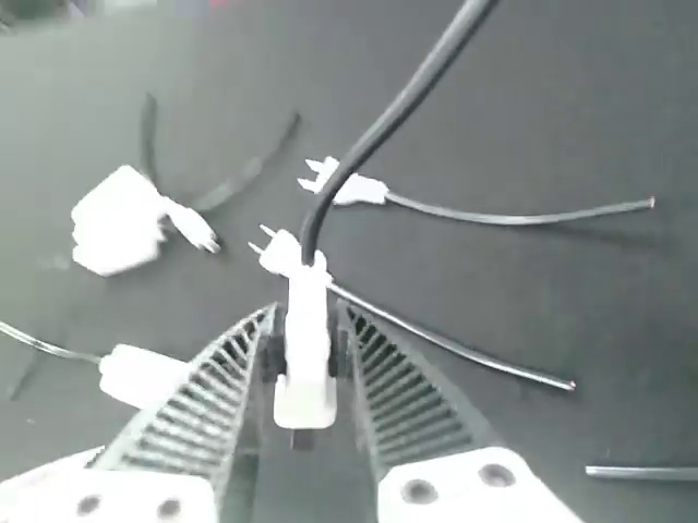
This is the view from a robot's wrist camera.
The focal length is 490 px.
(1) 9 cm — is the white connector at [302, 376] closer than that to the camera?
Solution: Nope
(2) Is the gap between the camera and the point at [366, 72] smaller than 69 cm?
Solution: Yep
(3) How far does the point at [314, 340] lie from the point of view of this shot (cm)?
Solution: 12.0 cm
(4) Report the point-to-point distance between the white connector at [302, 376] and the point at [314, 340]. Report lengths in cm.
Solution: 1.0 cm
(5) the depth at the point at [349, 121] (cm)?
Solution: 32.1 cm
(6) What distance separates the point at [457, 315] from the camera (cm)?
Solution: 24.7 cm
